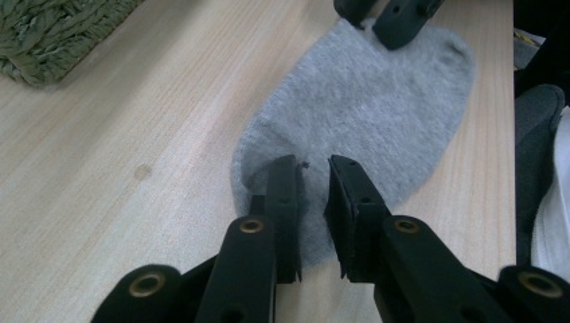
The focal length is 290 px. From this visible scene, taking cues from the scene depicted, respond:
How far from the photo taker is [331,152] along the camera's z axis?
106 mm

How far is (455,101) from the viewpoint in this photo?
0.146m

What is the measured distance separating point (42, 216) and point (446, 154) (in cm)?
16.3

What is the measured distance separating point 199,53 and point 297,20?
5.8 centimetres

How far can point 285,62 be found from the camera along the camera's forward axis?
14.4 centimetres

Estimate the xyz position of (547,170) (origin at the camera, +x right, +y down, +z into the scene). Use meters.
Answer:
(0.190, 0.006, 0.210)

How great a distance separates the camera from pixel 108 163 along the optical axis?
108 mm

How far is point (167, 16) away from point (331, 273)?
140 millimetres

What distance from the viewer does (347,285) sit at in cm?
10.4

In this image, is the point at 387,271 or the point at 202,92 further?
the point at 202,92

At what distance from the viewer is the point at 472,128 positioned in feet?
0.483

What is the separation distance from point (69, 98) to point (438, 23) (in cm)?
20.2

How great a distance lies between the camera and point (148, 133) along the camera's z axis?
116 millimetres

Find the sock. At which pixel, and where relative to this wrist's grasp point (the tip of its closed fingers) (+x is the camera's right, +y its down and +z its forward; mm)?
[375, 101], offset (32, -35, 22)

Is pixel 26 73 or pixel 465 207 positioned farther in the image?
pixel 465 207

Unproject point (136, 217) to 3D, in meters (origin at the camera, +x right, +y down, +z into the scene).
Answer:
(-0.052, 0.020, 0.102)

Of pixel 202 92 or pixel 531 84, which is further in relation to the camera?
pixel 531 84

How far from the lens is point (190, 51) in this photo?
5.37 inches
